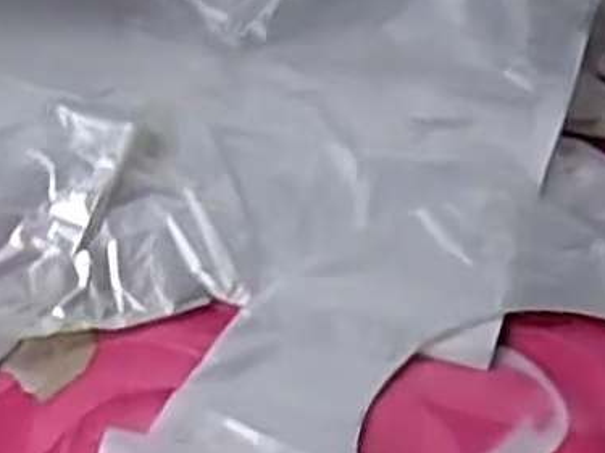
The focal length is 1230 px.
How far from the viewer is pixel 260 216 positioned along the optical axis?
589 millimetres

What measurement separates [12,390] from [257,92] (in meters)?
0.223

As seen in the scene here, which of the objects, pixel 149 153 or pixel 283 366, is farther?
pixel 149 153

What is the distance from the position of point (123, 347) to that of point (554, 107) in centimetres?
28.4

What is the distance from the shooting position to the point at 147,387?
20.39 inches

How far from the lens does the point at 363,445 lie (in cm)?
49.4

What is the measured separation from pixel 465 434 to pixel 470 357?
0.155ft

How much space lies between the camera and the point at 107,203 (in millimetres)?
580

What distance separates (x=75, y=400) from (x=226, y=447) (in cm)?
7.2

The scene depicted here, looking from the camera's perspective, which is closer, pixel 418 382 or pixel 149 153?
pixel 418 382

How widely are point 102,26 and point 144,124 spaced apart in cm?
10.2

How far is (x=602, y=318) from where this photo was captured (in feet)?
1.860

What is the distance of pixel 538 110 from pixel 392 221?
12.5 cm

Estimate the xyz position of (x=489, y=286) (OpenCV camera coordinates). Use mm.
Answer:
(82, 27, 567)

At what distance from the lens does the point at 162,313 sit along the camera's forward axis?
552 mm

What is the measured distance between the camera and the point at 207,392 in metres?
0.514

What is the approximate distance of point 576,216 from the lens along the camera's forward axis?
0.605 metres

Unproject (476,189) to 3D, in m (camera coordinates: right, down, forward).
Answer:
(0.082, -0.017, 0.604)

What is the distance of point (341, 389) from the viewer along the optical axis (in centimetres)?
52.1

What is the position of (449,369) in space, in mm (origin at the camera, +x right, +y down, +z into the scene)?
(62, 61, 538)
